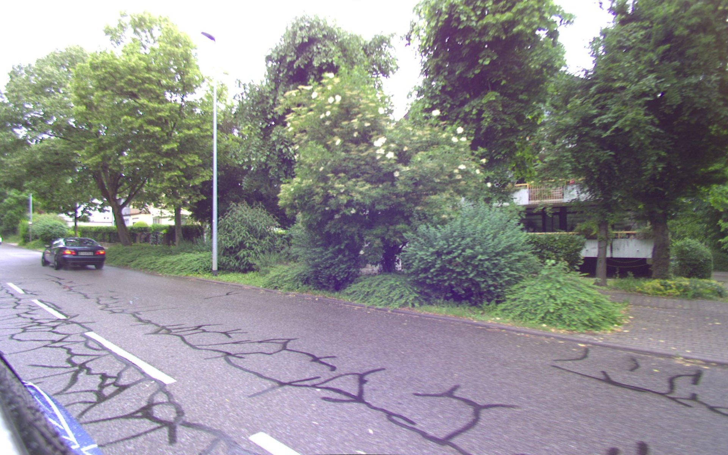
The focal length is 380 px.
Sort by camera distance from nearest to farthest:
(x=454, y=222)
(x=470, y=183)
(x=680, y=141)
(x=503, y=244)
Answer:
(x=503, y=244) < (x=454, y=222) < (x=470, y=183) < (x=680, y=141)

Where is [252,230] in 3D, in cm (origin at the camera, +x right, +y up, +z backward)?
(-422, -16, -1506)

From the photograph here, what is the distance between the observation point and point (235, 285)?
11670mm

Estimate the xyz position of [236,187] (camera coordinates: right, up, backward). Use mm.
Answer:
(-7061, 2211, -21950)

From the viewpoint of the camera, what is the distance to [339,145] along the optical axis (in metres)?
8.46

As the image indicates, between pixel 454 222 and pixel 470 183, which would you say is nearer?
pixel 454 222

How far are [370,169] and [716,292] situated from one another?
8.84 m

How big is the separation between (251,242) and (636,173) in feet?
39.9

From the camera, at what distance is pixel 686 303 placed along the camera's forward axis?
27.1 ft

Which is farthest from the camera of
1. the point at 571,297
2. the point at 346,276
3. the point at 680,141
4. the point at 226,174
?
the point at 226,174

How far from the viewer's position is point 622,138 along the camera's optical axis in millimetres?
9168

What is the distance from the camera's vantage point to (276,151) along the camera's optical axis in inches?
623

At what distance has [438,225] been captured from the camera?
835 cm

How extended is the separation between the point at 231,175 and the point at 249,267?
8.88m

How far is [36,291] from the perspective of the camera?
32.4 ft

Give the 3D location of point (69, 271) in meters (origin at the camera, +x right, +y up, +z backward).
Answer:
(-11.40, -1.73, -14.95)

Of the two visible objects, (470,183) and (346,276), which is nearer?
(470,183)

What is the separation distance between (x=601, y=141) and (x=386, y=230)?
5810mm

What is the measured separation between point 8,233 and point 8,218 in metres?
6.46

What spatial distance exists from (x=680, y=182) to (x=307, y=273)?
11.1 meters

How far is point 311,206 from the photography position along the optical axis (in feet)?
29.5

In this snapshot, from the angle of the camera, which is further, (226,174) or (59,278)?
(226,174)

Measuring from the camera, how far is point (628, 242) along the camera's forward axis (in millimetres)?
17798
